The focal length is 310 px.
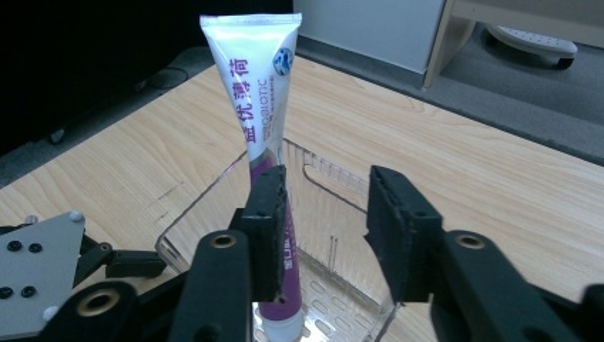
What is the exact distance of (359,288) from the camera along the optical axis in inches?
9.27

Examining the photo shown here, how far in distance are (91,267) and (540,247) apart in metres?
0.341

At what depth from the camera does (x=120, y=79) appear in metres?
1.407

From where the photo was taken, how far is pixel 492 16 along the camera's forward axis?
1071mm

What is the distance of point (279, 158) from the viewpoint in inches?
7.00

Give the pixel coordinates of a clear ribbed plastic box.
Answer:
(335,185)

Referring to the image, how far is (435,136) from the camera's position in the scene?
0.344 metres

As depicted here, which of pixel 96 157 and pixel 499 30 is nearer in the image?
pixel 96 157

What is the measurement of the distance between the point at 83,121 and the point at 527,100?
77.98 inches

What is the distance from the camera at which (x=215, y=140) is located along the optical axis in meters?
0.358

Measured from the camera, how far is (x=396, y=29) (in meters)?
1.292

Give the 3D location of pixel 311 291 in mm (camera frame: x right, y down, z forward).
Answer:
(8, 93, 239)

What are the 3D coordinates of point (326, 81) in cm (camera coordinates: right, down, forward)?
(3.5, -12.1, 42.3)

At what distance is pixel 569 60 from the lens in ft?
4.585

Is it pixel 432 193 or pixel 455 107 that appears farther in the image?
pixel 455 107

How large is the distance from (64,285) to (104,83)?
1.519 meters

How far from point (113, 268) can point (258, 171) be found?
0.159m

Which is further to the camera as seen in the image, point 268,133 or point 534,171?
point 534,171
